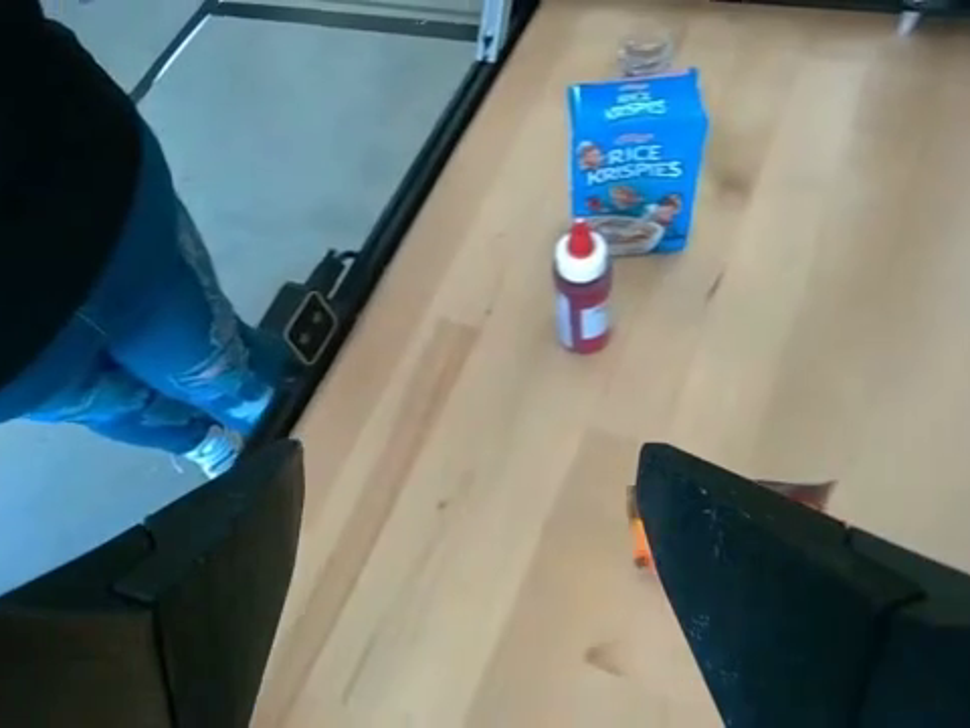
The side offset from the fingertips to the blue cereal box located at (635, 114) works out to 112 mm to the right.
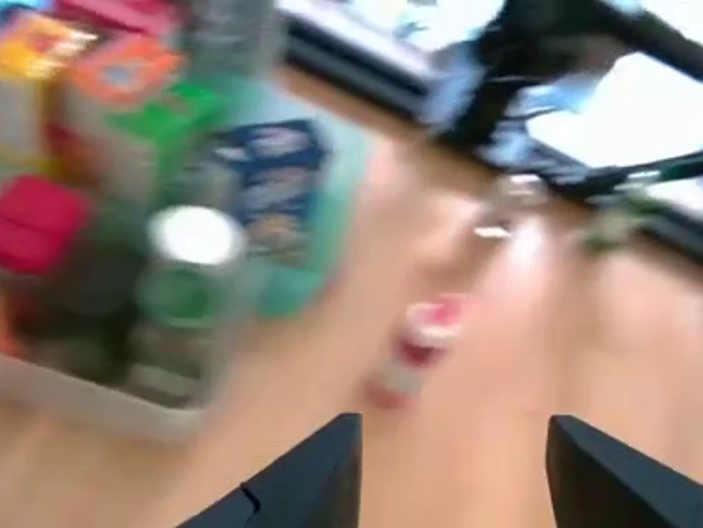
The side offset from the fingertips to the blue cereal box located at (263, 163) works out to 98 mm to the left.
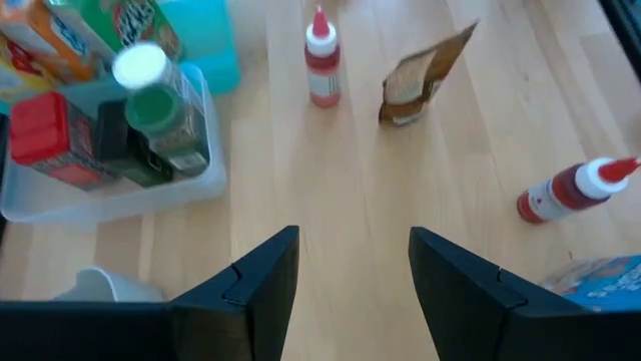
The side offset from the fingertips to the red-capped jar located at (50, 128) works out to 249 mm to the left.
